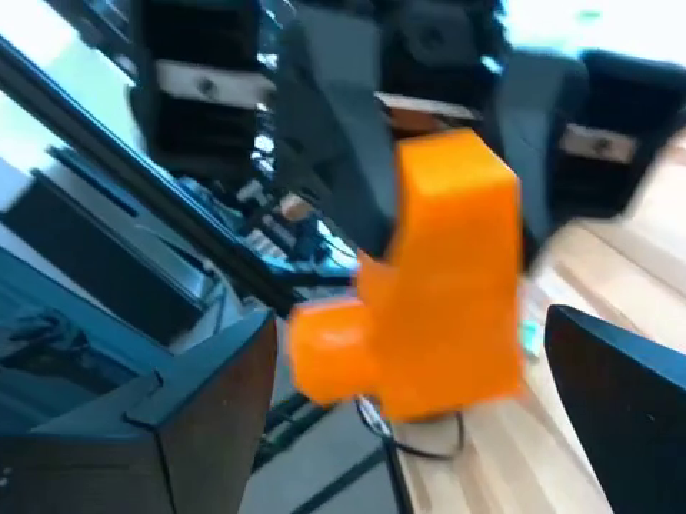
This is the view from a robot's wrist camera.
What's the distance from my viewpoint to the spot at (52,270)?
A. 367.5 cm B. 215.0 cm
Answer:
A.
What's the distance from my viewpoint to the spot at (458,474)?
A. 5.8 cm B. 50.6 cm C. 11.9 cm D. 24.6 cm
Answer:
B.
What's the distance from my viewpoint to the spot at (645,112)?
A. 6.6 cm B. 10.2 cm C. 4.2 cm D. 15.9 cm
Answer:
D.
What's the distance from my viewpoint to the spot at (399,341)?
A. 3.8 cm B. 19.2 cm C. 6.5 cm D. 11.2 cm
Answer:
D.
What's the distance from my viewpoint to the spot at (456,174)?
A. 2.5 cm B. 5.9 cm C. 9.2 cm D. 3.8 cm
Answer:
C.
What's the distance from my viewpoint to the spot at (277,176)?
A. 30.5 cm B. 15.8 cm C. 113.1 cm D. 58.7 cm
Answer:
B.
